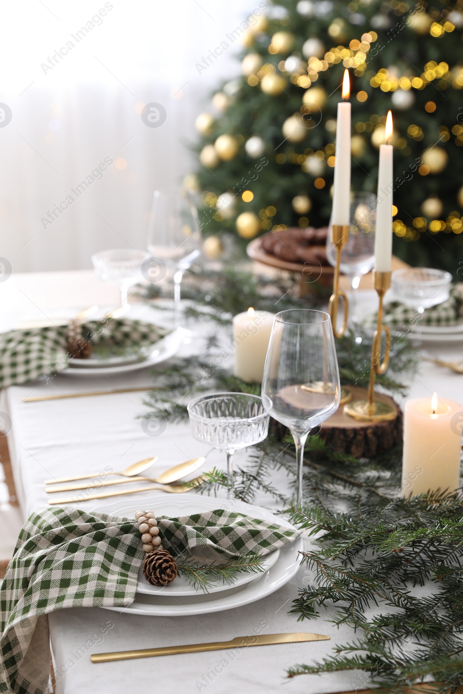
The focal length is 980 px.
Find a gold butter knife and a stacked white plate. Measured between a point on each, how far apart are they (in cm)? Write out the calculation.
Gold butter knife: at (211, 646), depth ~ 95.1 cm
Stacked white plate: at (219, 590), depth ~ 98.9 cm
Gap across the image ~ 4.5 cm
Depth gap = 98.9 - 95.1 = 3.8 cm
Distance = sqrt(gap across the image**2 + depth gap**2) = sqrt(4.5**2 + 3.8**2) = 5.9 cm
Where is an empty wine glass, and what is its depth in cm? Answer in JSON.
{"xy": [300, 375], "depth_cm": 108.3}
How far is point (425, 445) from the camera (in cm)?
115.2
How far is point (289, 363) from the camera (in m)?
1.084
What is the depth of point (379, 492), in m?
1.194
